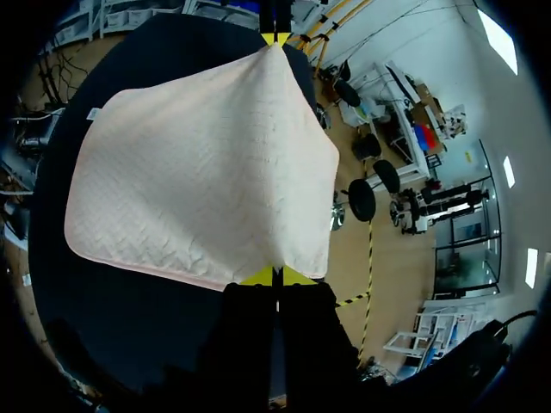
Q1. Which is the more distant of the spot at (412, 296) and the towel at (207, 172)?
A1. the spot at (412, 296)

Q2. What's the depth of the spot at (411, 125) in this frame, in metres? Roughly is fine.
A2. about 1.35 m

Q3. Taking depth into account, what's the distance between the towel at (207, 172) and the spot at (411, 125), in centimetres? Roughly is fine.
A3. about 199 cm

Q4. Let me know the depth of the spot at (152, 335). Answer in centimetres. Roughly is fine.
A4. about 19 cm

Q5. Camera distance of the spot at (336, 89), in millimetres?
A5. about 1261 mm

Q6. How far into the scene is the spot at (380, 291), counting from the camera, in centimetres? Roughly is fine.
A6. about 169 cm

